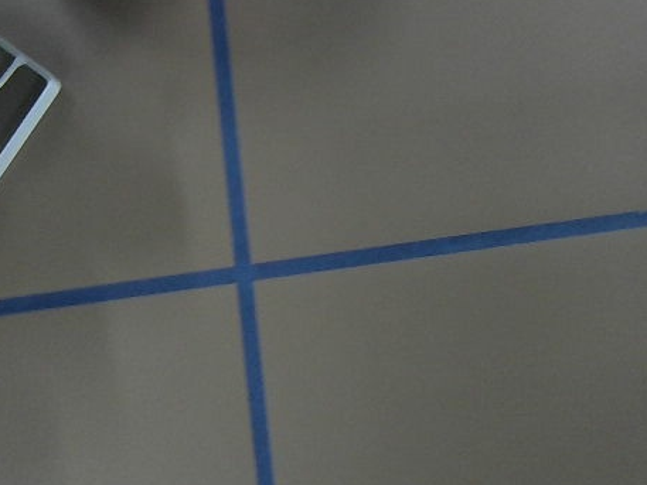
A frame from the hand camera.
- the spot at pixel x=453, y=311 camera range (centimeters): 40.3
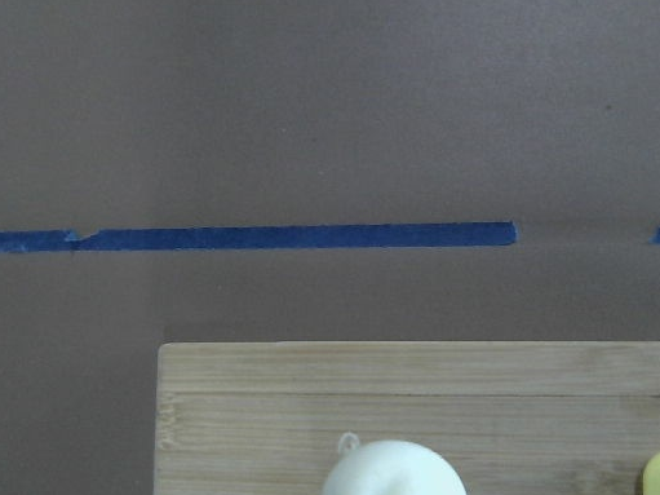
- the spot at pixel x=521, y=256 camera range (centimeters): 24.7
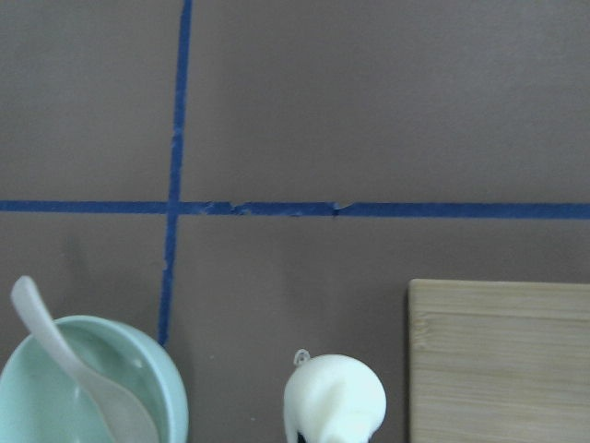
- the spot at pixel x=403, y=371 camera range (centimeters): 27.2
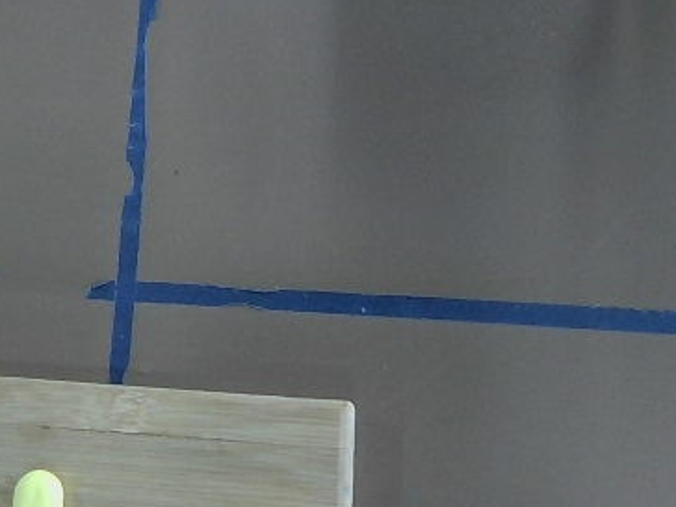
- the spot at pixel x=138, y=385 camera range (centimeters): 40.4
